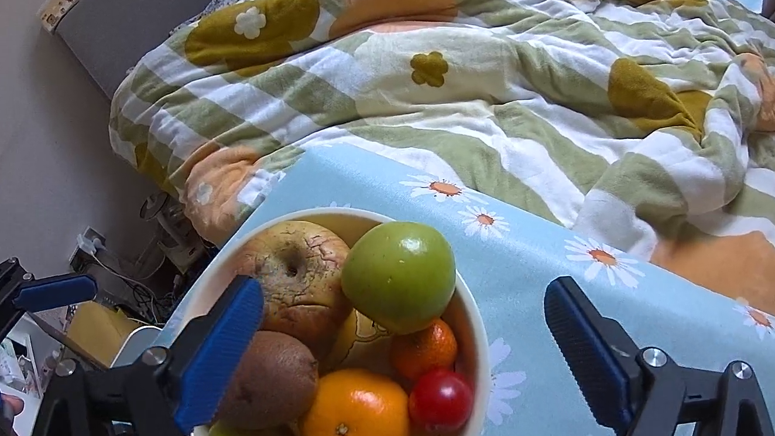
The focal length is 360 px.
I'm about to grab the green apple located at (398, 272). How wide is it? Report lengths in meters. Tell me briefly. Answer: About 0.051 m.
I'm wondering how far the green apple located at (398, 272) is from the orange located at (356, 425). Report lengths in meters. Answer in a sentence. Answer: It comes to 0.072 m.
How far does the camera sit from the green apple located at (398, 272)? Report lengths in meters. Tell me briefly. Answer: Looks like 0.152 m.
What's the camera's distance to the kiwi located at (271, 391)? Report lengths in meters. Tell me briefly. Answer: Around 0.126 m.
